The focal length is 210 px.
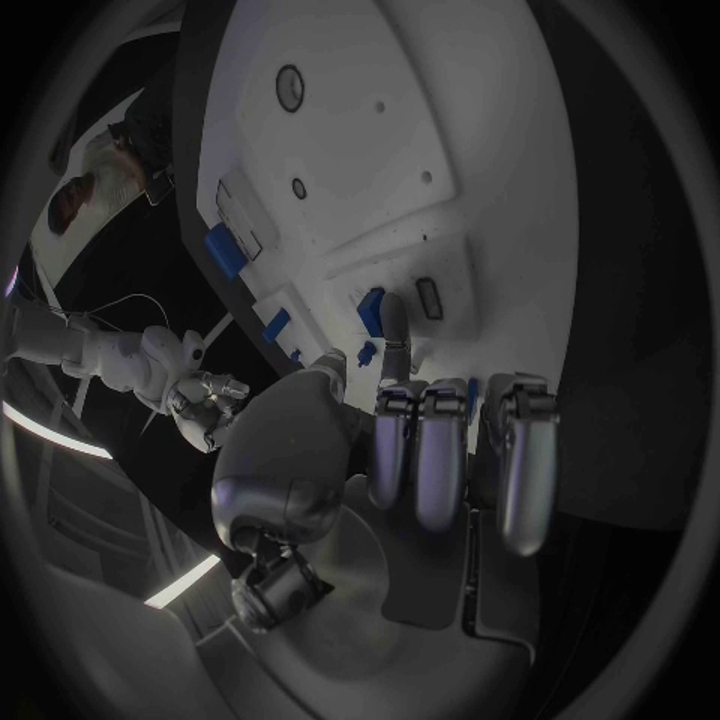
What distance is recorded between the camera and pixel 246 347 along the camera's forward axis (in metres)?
1.527

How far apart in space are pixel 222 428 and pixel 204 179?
27.8 cm

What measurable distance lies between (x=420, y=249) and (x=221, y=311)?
183.7 centimetres

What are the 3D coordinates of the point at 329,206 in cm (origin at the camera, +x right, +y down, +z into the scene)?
(-2.0, -7.4, 10.9)

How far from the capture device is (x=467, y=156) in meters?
0.061

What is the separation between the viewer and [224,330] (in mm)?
1445

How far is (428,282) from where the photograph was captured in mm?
106

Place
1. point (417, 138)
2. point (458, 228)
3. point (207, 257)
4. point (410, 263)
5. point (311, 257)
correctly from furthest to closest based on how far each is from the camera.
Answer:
point (207, 257) → point (311, 257) → point (410, 263) → point (458, 228) → point (417, 138)

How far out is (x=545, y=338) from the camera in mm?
86

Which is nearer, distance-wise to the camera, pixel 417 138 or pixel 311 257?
pixel 417 138

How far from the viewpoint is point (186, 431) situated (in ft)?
0.786

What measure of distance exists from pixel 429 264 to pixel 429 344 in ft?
0.209

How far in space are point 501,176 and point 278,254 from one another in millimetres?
201

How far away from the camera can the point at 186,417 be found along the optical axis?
0.238 meters

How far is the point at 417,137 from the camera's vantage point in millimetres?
61

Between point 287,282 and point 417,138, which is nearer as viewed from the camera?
point 417,138

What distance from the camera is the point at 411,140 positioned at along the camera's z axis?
0.063 metres

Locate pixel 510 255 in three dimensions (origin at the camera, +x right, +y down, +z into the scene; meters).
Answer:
(0.068, -0.039, 0.076)

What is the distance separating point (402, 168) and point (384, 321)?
0.217 feet

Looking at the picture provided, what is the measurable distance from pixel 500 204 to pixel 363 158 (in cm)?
6.4

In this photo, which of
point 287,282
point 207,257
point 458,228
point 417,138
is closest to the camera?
point 417,138

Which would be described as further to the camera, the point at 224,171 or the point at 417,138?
the point at 224,171

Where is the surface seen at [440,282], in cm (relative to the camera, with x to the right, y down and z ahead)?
(4.1, -3.3, 10.2)
